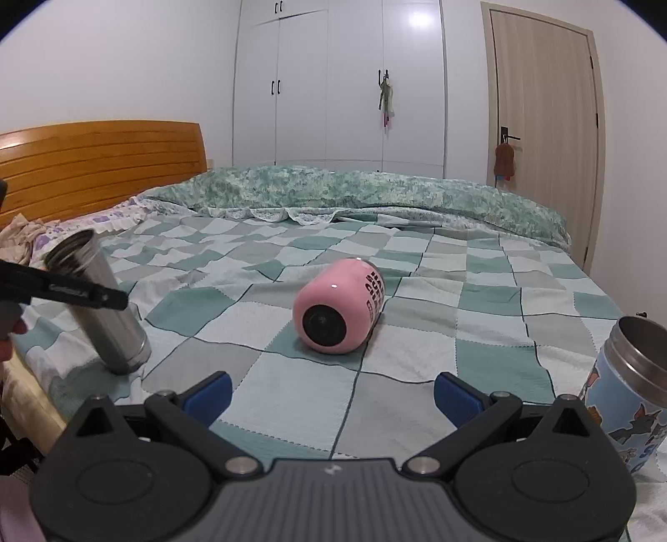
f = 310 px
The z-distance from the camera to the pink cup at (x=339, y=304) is 28 cm.
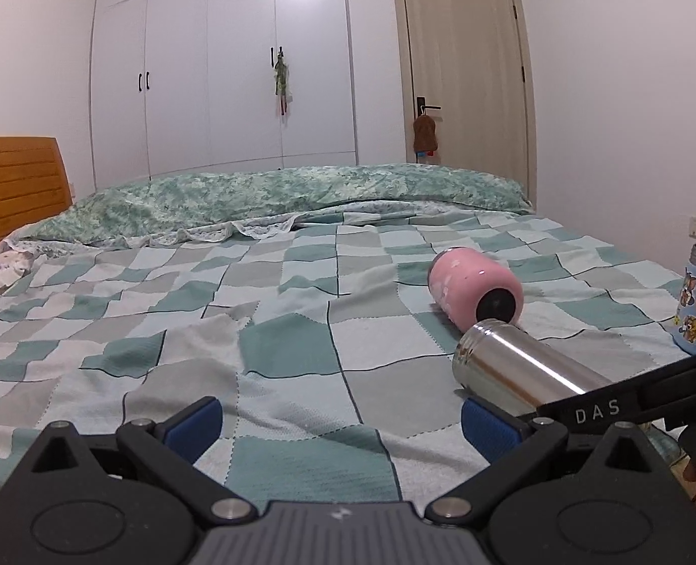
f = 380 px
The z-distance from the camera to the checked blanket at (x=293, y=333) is 38 cm.
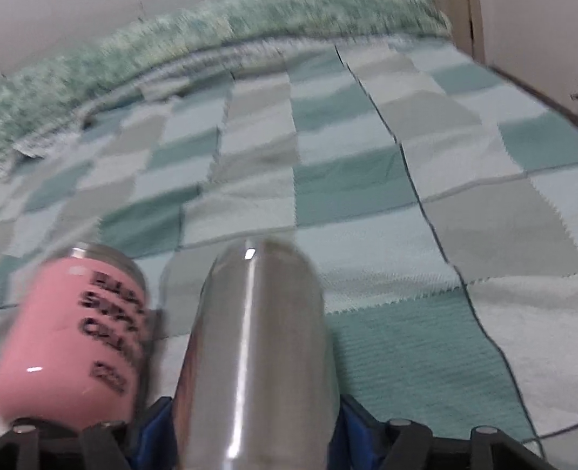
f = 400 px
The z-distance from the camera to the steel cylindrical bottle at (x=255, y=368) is 11 cm.
